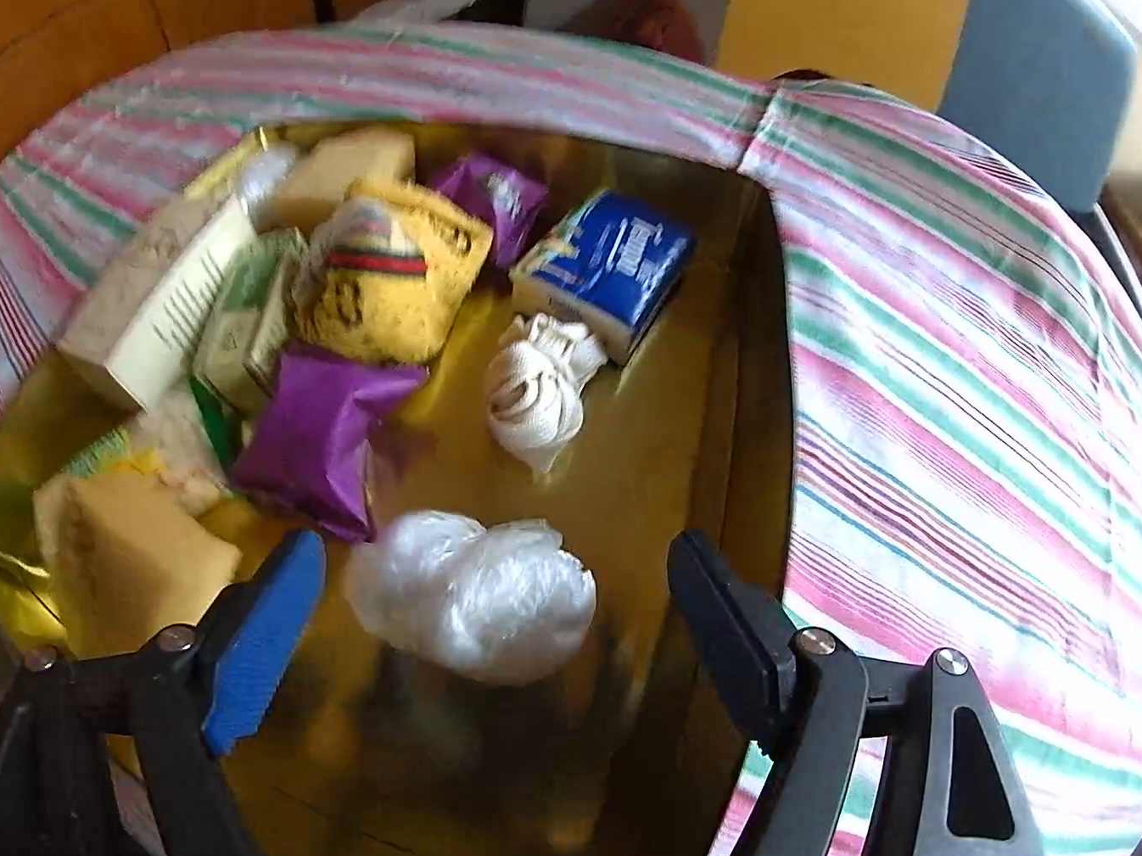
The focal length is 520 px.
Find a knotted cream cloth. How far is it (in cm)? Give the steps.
Pixel: (543, 364)
Edge pixels: (512, 454), (563, 322)
Apparent size = sqrt((563 - 512)^2 + (454 - 322)^2) = 142 px
Physical size ≈ 4.9 cm
Distance = focal length * physical size / apparent size = 520 * 4.9 / 142 = 17.9 cm
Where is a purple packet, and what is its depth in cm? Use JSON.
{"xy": [303, 460], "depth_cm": 15.4}
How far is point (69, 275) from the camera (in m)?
0.278
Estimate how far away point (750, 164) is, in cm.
29.2
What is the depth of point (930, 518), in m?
0.162
